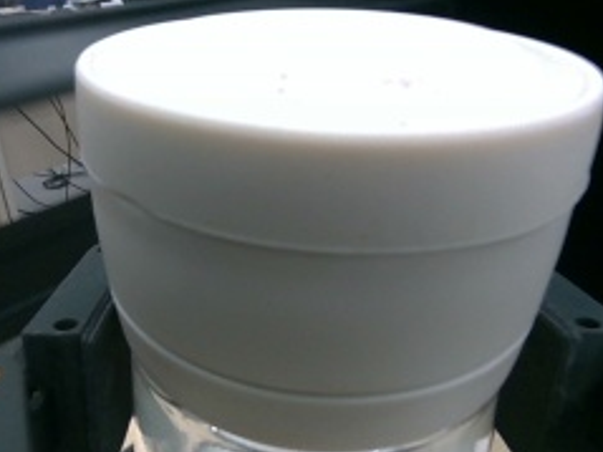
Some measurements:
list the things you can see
white lid, clear container, dark gripper parts, thin cables
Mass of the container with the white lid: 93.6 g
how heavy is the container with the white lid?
It has a mass of 93.6 g.
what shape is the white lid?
round, tapering towards the bottom
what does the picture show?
A close-up of a clear container with a big white lid, with dark gripper parts on either side and some cables in the background.
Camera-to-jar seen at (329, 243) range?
5.0 cm.
